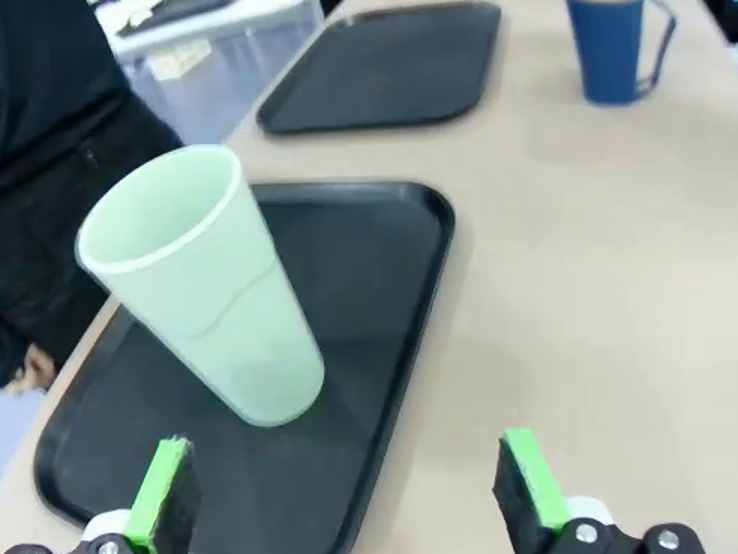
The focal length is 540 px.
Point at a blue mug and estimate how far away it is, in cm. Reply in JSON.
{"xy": [611, 38], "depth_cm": 40.6}
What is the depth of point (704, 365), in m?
0.276
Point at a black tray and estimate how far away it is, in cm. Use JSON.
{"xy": [386, 305], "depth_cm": 37.4}
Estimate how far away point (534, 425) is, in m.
0.289
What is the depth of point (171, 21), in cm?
118.3
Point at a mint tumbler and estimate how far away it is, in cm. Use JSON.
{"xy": [206, 290], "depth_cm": 23.4}
